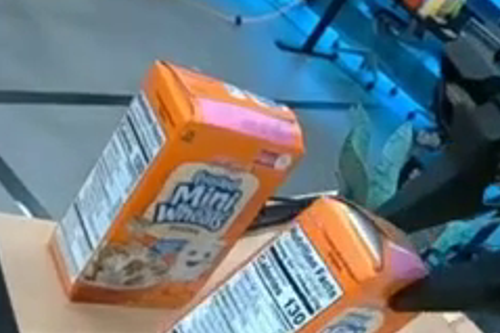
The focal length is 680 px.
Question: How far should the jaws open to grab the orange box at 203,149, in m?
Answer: 0.08 metres.

